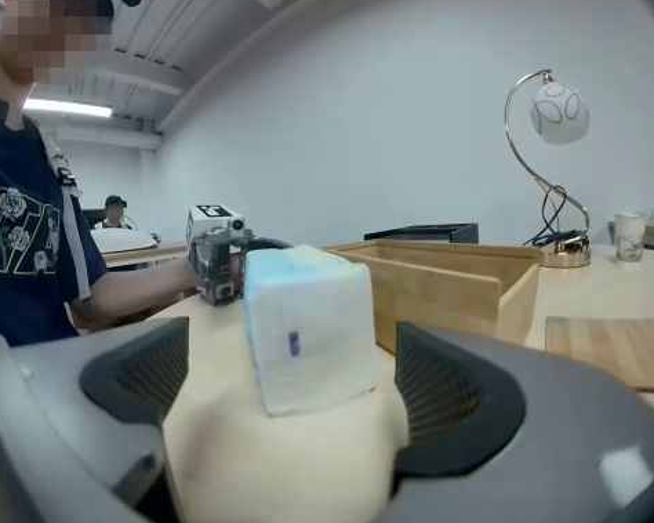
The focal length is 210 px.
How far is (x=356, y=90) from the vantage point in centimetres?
102.6

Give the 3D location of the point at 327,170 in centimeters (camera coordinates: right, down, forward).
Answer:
(1.8, -58.1, 126.1)

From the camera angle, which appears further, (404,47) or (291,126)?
(291,126)

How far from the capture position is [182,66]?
145.5 centimetres

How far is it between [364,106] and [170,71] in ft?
8.225

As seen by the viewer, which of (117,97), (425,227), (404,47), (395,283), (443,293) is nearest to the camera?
(443,293)

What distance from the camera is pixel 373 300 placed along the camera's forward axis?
0.192 meters

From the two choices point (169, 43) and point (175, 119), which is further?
point (175, 119)

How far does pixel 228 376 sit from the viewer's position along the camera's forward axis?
0.149 m

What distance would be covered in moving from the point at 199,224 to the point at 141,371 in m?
0.274

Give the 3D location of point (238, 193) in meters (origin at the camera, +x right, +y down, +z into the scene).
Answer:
(-0.793, -0.598, 1.679)

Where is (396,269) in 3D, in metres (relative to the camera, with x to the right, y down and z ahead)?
(0.053, 0.007, 0.162)

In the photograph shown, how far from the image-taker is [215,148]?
169.3cm

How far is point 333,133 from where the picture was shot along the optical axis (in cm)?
117.4

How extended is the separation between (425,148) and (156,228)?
3.911 m

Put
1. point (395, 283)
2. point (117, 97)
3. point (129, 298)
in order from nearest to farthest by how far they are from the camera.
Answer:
point (395, 283) < point (129, 298) < point (117, 97)

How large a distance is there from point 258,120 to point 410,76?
3.870 ft

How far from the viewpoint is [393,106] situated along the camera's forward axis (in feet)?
3.203

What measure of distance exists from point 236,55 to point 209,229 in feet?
7.470

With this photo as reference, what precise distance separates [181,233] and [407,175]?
274.3 centimetres

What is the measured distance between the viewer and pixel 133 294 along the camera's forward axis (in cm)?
26.6

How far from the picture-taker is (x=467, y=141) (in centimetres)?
88.4

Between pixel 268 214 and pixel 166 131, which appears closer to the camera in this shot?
pixel 268 214
